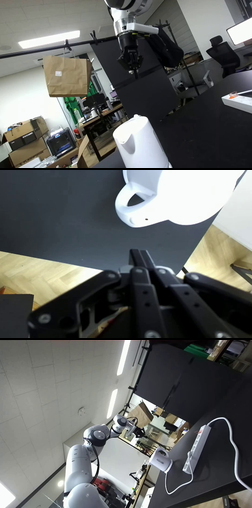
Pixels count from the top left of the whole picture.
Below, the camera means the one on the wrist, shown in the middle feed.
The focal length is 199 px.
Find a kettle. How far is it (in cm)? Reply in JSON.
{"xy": [196, 183], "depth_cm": 29.0}
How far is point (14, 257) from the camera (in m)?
1.348
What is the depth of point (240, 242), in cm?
113.5
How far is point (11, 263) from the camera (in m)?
1.366
